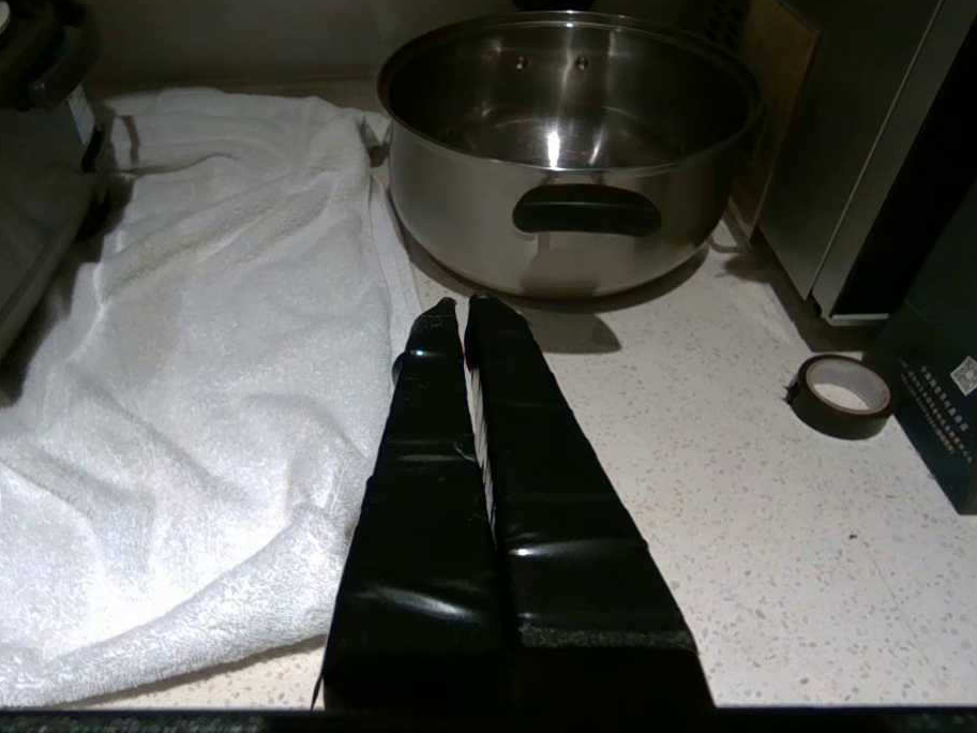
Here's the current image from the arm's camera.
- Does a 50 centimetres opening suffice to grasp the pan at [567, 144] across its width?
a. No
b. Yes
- b.
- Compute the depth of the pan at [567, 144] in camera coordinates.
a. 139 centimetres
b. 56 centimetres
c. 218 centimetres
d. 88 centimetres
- b.
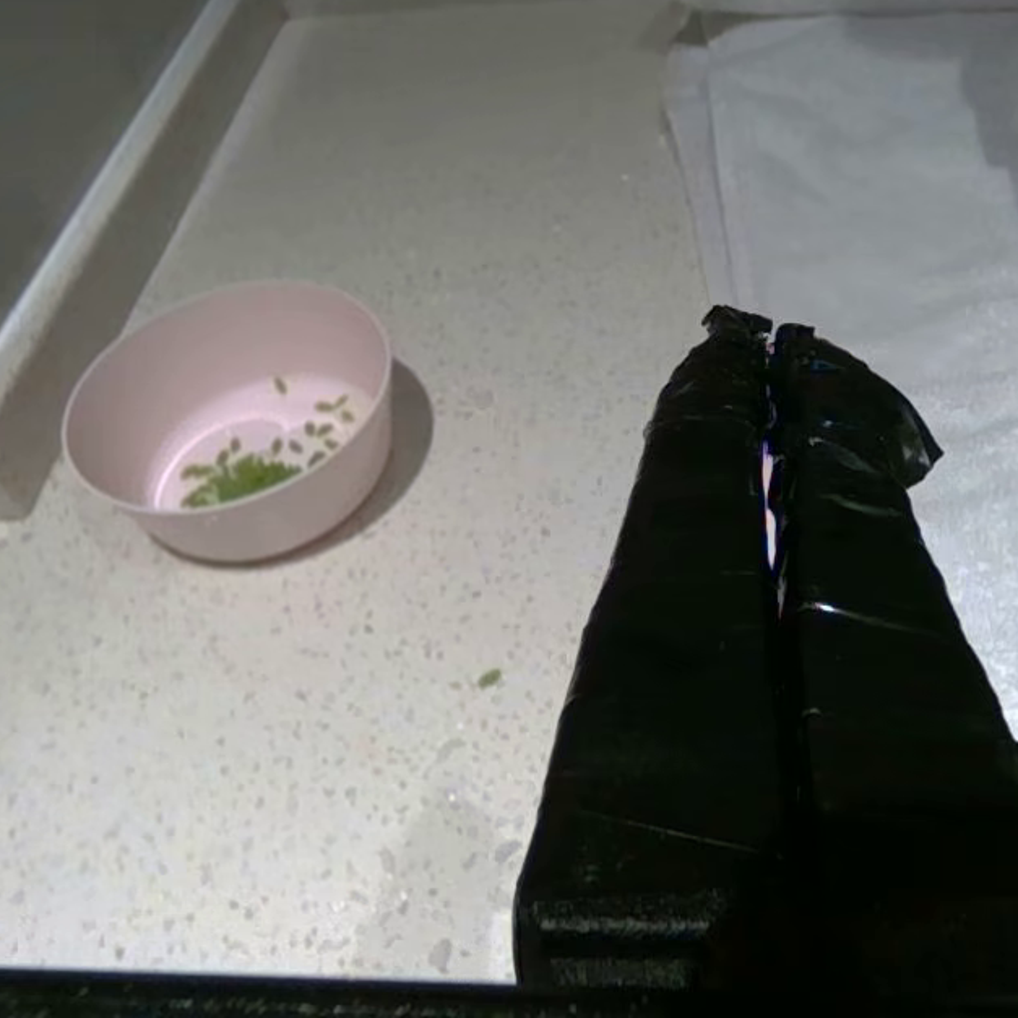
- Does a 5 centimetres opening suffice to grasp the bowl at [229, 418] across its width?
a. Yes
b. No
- b.
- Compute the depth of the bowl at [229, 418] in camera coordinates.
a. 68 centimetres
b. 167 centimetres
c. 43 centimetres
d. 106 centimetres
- c.
